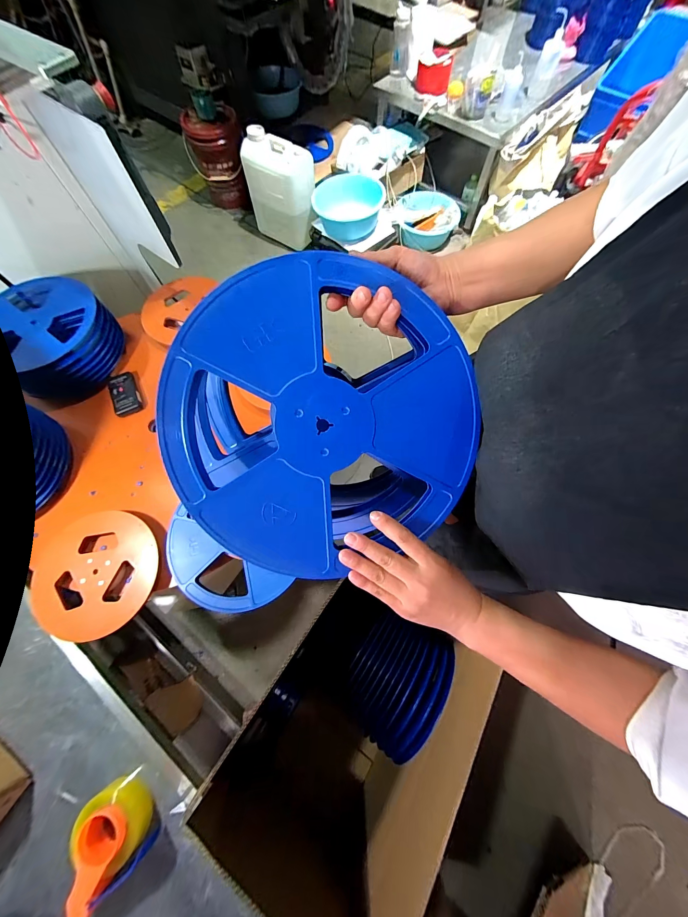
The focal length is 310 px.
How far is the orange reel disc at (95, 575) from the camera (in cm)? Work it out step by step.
Endpoints: (93, 513), (93, 641)
Physical size ≈ 29.4 cm
Size in pixels = 641 - 513 = 128 px
Distance = focal length · physical size / size in pixels = 310 · 29.4 / 128 = 71.2 cm
